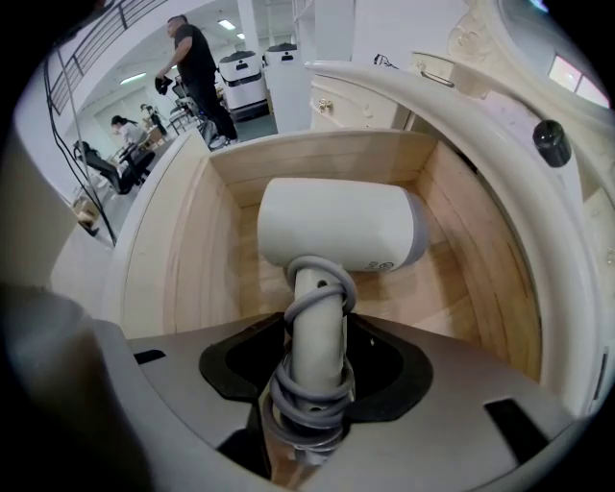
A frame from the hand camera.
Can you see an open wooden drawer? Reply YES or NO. YES
